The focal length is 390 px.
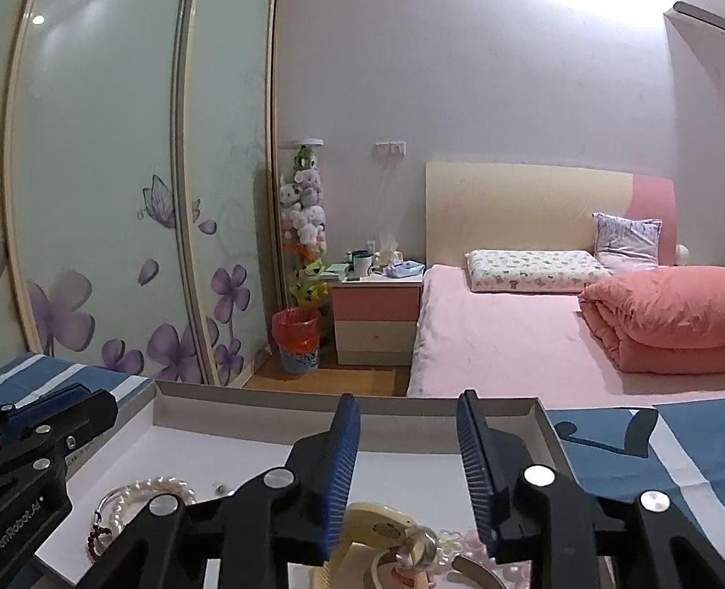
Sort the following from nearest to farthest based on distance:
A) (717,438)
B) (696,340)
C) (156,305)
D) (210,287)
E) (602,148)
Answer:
(717,438)
(696,340)
(156,305)
(210,287)
(602,148)

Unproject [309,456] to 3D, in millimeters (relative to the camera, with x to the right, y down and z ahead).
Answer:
(-14, 39, 90)

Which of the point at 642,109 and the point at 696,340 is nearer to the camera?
the point at 696,340

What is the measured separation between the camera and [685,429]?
0.737ft

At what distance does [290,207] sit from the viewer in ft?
6.54

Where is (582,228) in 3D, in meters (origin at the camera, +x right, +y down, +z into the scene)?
(1.145, -0.357, 1.798)

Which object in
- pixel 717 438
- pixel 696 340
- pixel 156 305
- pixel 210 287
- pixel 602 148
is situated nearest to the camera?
pixel 717 438

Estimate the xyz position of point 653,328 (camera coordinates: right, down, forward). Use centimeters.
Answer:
(73.2, 8.2, 79.0)

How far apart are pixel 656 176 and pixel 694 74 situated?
81.7 cm

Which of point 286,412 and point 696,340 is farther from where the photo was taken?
point 696,340

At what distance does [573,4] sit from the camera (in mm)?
1540

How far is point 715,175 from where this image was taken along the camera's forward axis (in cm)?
156.8

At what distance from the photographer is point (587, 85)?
166.6cm

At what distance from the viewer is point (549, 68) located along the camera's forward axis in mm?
1695

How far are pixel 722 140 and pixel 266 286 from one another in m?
2.95

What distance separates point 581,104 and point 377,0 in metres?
1.29

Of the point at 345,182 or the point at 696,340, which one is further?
the point at 345,182

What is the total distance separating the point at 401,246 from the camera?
2117 mm

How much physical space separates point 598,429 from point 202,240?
1585 mm

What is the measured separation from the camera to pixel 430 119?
191.7 cm

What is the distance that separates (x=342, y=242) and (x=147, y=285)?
3.854ft

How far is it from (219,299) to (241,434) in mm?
1491

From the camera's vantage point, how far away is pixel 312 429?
28.0 centimetres
